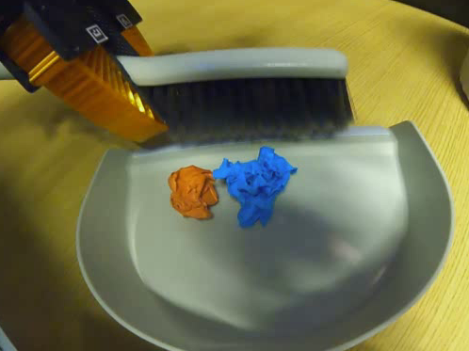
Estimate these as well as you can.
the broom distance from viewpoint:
0.15 meters
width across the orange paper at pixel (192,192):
0.03 meters
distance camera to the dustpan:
0.15 meters
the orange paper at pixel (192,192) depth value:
0.17 meters
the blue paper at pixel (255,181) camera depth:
0.17 meters
